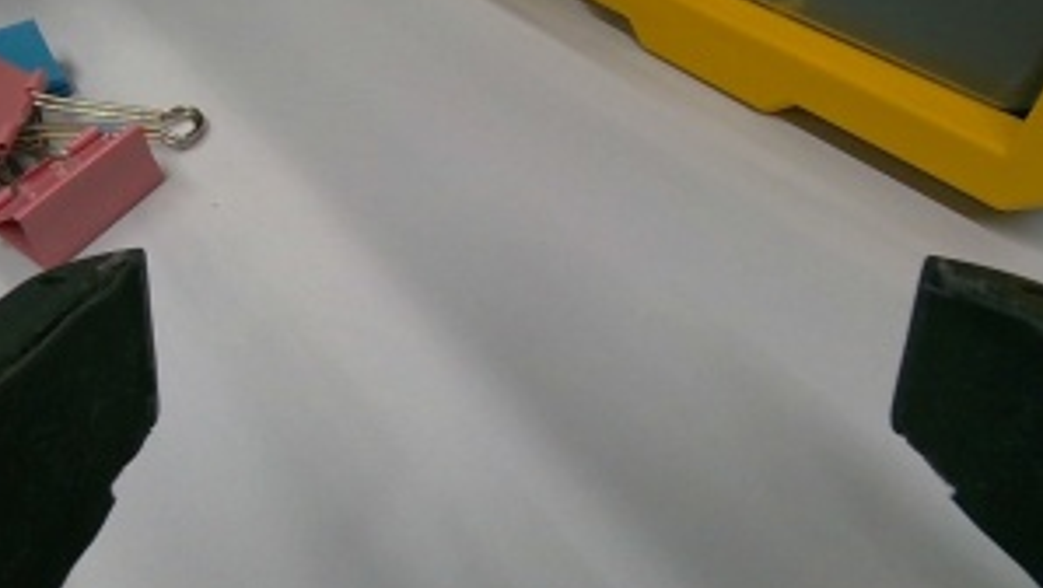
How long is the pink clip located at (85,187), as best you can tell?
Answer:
Around 0.043 m, longest side.
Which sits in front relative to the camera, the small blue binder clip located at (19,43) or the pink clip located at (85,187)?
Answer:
The pink clip is closer to the camera.
